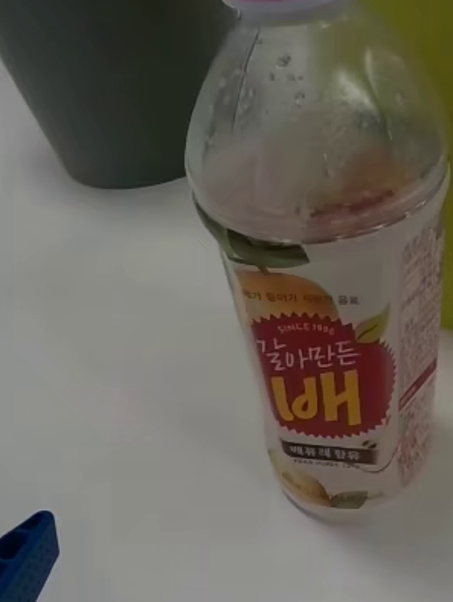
How much distance lies between the spot at pixel (145,336) and the spot at pixel (363,390), point to point?
Options: 18.6 cm | 7.5 cm | 11.8 cm | 29.4 cm
18.6 cm
Measure the straight-line distance from the spot at pixel (80,345) to the spot at pixel (214,585).
Options: 35.7 cm | 16.7 cm
16.7 cm
How far do you reckon the spot at pixel (2,270) is from the spot at pixel (67,291)?
Options: 4.2 cm | 6.1 cm | 1.9 cm | 2.8 cm
6.1 cm
Depth reading at the spot at pixel (2,270)?
Options: 41.5 cm | 25.5 cm
41.5 cm
How far is the spot at pixel (121,505) from where the picture was taken?
Options: 39.6 cm | 61.5 cm | 25.5 cm
25.5 cm
Given the spot at pixel (67,291) and the spot at pixel (363,390), return the one closer to the camera.
Options: the spot at pixel (67,291) | the spot at pixel (363,390)
the spot at pixel (363,390)
